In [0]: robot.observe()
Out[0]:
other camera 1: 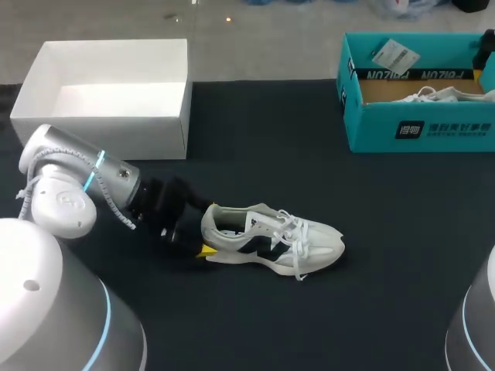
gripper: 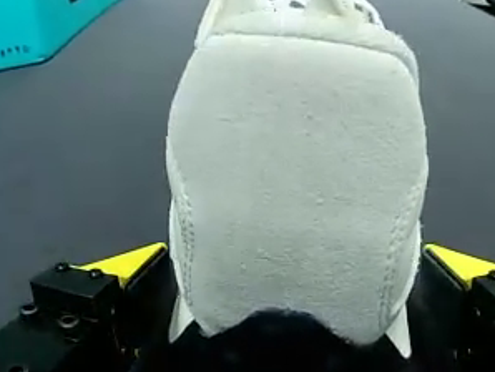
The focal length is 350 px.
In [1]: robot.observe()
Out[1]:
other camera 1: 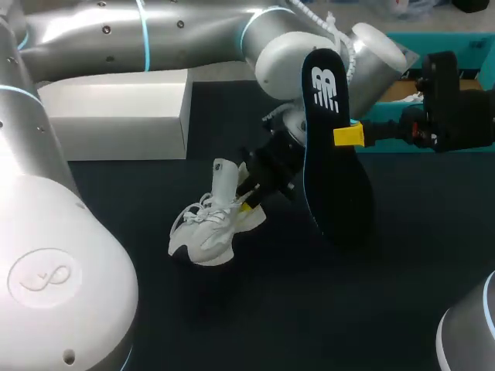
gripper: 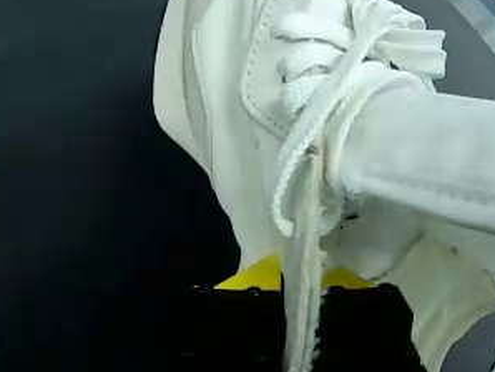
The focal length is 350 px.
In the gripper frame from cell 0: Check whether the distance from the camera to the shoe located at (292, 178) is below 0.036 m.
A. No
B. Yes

A

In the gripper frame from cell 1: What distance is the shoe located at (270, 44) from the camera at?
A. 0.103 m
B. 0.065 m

A

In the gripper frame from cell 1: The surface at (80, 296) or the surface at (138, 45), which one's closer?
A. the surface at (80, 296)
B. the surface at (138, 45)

A

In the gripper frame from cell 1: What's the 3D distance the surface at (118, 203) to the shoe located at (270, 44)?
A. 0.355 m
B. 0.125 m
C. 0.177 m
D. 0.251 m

C

